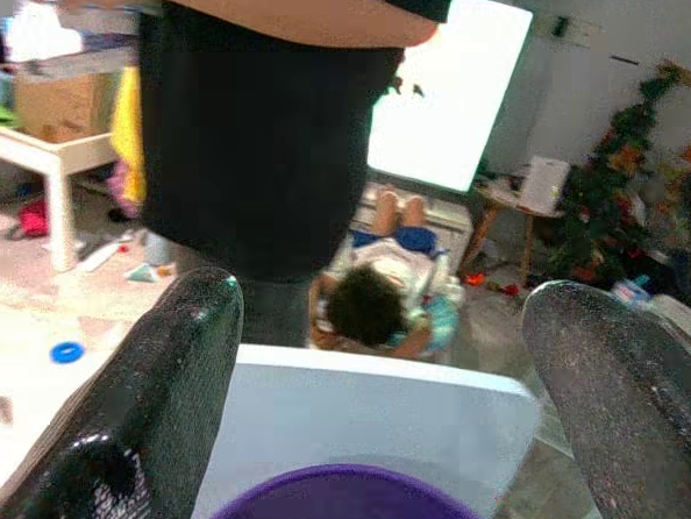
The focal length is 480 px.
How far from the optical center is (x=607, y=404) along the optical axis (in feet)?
0.242

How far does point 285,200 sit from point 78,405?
453mm

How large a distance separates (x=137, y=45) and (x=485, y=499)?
613 millimetres

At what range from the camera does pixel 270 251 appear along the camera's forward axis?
539mm

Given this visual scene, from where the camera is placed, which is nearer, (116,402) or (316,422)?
(116,402)

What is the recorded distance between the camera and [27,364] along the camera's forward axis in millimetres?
1104

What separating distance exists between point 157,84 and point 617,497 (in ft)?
1.775

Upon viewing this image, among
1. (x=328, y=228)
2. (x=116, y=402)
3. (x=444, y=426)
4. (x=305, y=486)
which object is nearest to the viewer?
(x=116, y=402)

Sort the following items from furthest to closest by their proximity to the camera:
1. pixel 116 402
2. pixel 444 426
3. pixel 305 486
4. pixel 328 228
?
pixel 328 228, pixel 444 426, pixel 305 486, pixel 116 402

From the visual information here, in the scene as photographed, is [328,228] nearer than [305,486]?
No

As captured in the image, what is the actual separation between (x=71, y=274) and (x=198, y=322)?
1546 millimetres

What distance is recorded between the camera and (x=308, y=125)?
0.470 meters

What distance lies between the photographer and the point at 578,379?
0.269 feet

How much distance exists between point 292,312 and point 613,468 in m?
0.566

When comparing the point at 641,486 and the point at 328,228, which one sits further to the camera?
the point at 328,228

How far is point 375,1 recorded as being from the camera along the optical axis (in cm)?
36.3

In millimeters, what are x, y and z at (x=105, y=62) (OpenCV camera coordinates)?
(-266, -218, 525)

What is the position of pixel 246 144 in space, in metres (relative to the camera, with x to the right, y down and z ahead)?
(-0.100, -0.115, 0.476)

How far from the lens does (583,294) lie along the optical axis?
87 mm

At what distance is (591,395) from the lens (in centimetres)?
7.8

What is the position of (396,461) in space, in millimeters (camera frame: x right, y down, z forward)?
(49, 196, 458)

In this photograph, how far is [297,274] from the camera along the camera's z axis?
567mm

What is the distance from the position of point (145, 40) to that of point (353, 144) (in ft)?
0.813
